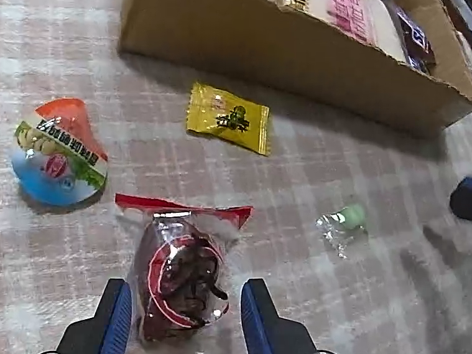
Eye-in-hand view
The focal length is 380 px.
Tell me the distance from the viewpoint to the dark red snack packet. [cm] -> 13cm
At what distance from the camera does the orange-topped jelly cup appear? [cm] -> 14cm
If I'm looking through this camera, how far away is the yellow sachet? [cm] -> 19cm
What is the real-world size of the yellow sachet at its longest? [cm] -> 5cm
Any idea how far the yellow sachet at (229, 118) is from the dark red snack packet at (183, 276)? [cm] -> 9cm
